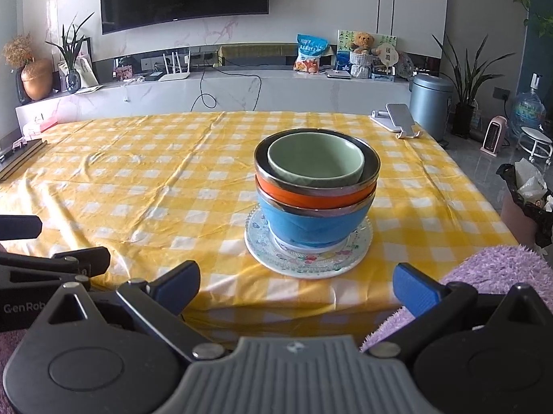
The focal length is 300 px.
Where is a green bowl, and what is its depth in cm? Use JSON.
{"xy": [303, 159], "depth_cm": 32.0}
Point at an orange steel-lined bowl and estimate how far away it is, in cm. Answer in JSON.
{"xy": [290, 198], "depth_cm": 26.0}
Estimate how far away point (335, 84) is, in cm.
164.2
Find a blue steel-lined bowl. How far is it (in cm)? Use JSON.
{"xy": [301, 227], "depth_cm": 27.3}
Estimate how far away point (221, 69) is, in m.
1.740
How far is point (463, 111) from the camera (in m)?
1.713
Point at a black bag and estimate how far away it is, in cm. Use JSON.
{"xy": [543, 218], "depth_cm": 69.1}
